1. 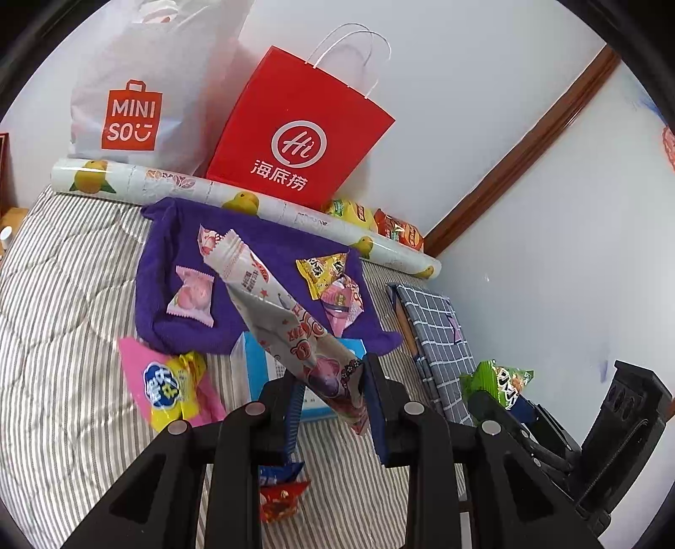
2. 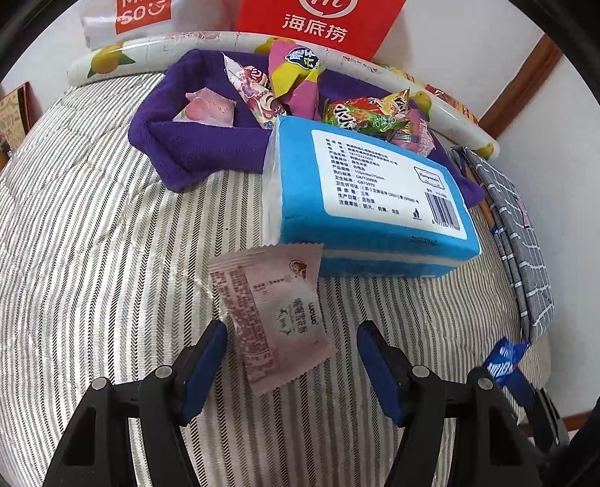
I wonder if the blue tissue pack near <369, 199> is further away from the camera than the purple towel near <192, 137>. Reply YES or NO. NO
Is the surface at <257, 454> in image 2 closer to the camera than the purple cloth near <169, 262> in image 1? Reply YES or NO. YES
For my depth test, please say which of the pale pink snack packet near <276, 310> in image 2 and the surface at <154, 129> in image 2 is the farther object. surface at <154, 129> in image 2
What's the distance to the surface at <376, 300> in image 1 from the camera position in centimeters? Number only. 51.2
